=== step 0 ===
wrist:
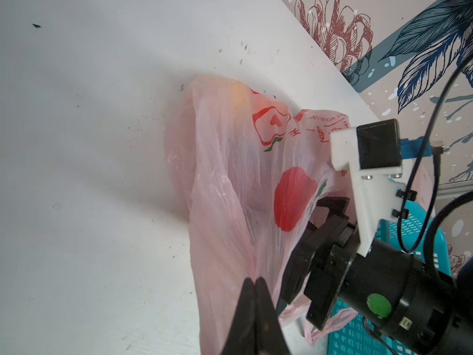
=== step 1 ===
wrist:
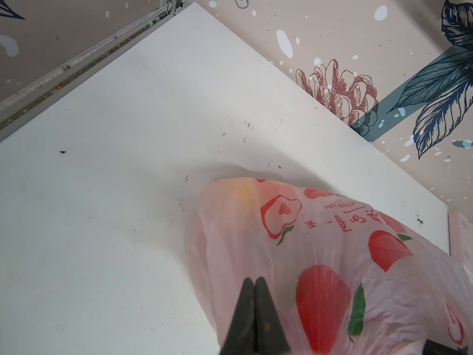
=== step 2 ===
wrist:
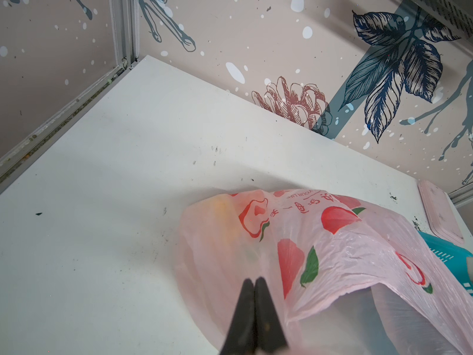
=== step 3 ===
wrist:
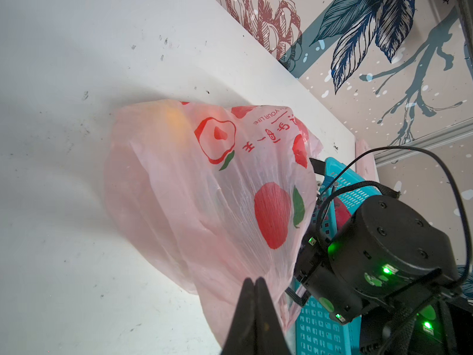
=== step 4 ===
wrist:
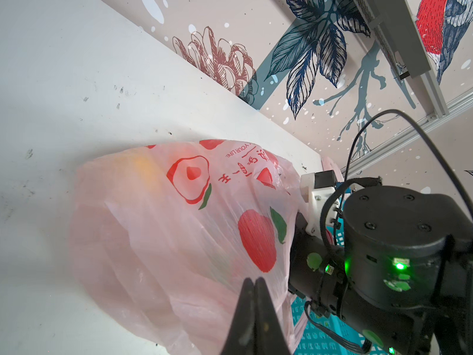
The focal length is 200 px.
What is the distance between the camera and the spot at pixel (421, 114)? 710 mm
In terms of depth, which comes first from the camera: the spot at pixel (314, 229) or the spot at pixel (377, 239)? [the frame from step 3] the spot at pixel (377, 239)
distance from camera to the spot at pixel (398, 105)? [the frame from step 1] 475 mm
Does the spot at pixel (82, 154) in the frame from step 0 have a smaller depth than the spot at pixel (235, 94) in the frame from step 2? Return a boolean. true
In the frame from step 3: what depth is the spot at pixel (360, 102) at 659 mm
